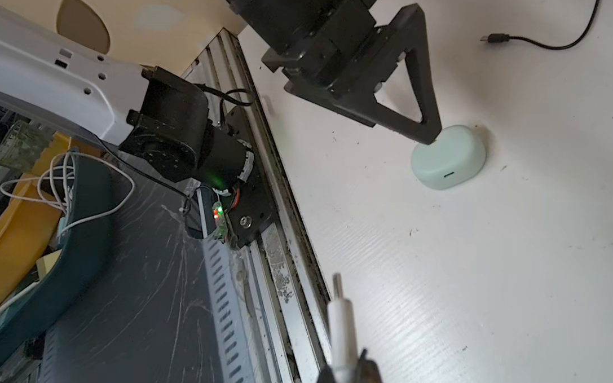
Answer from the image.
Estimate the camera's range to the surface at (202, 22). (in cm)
66 centimeters
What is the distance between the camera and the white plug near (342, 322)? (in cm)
10 centimeters
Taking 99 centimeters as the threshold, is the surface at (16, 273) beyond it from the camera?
no
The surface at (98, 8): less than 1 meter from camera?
yes
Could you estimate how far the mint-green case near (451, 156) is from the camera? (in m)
0.29 meters
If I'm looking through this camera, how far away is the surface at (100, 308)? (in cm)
60 centimeters
